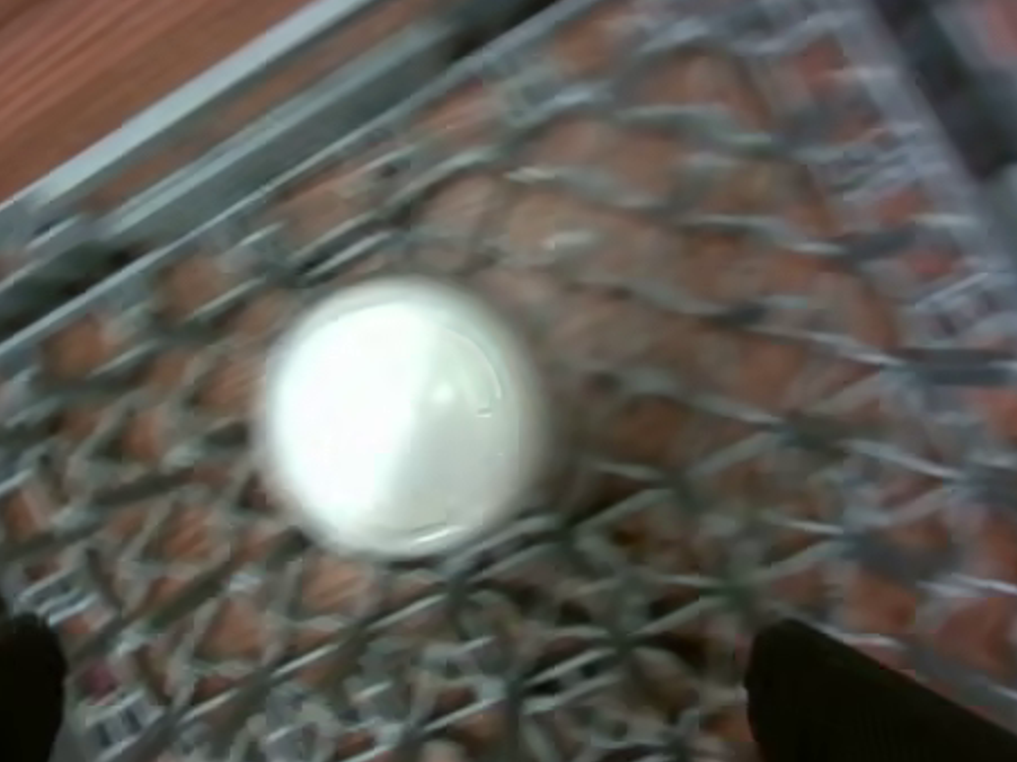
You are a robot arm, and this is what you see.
The bowl is roughly 102mm across.
From the viewpoint of this photo, the bowl is 249mm away.
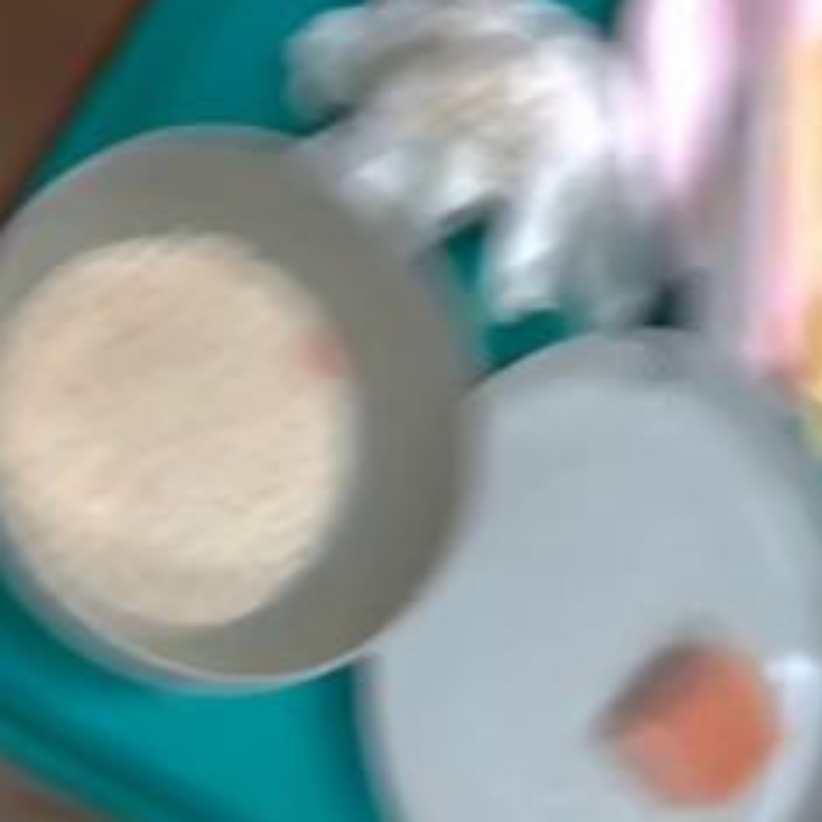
The orange food cube is roughly 47mm across.
From the viewpoint of this photo, the small grey bowl is 280mm away.
